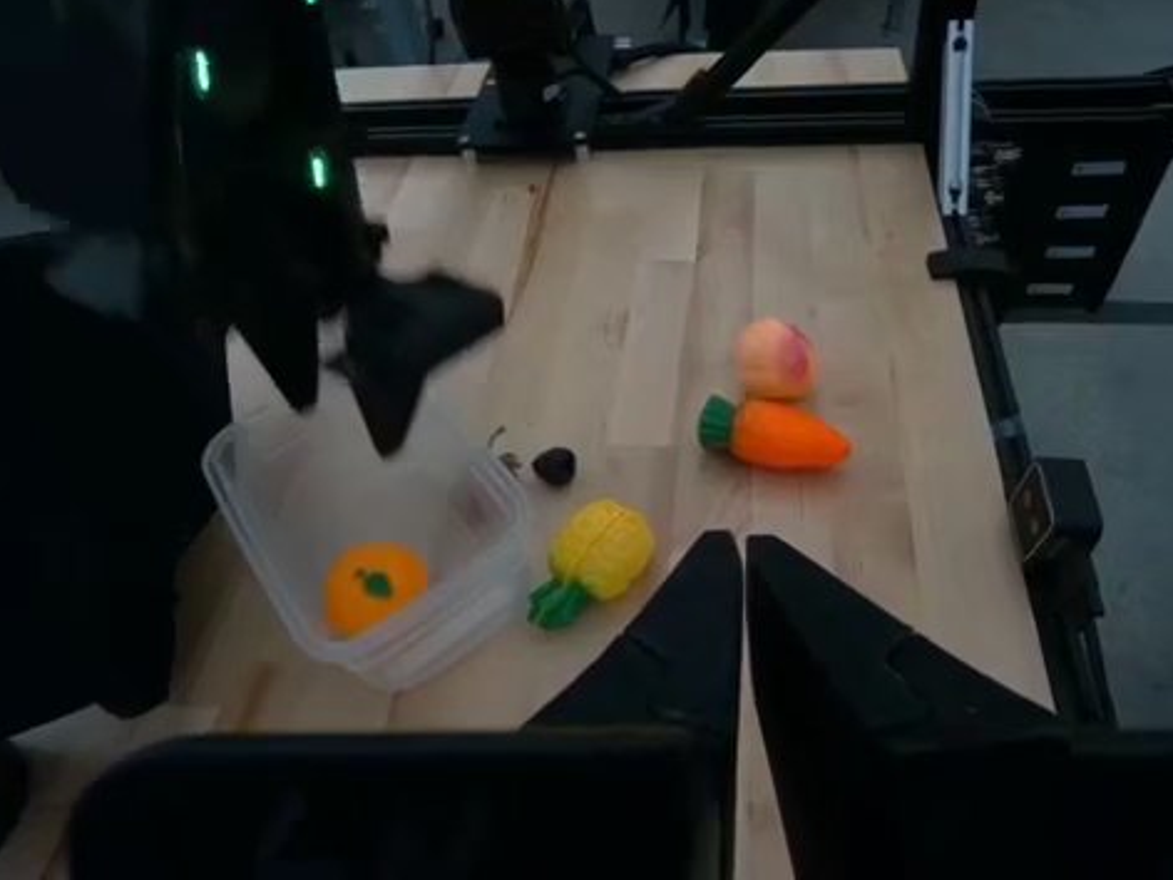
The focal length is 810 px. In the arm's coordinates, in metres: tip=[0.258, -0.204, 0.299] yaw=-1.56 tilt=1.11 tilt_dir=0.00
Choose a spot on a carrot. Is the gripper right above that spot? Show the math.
Carrot: pixel (774, 436)
Spot straight below the gripper: below the image
Error right in the image ≈ 0.053 m
Error up in the image ≈ 0.272 m
Image right, in the arm's axes = (cos(yaw), sin(yaw)) = (cos(-1.56), sin(-1.56)) = (0.011, -1.000)
Image up, in the arm's axes = (-sin(yaw), cos(yaw)) = (1.000, 0.011)
Move = error right × image right + error up × image up = 0.053 × (0.011, -1.000) + 0.272 × (1.000, 0.011) = (0.273, -0.050) m
New position = tip + move = (0.258, -0.204) + (0.273, -0.050) = (0.531, -0.254) m
Length of the move = √(0.273² + (-0.050)²) = 0.278 m
Lined up (within 0.02 m)? 0.278 ≥ 0.02, so no
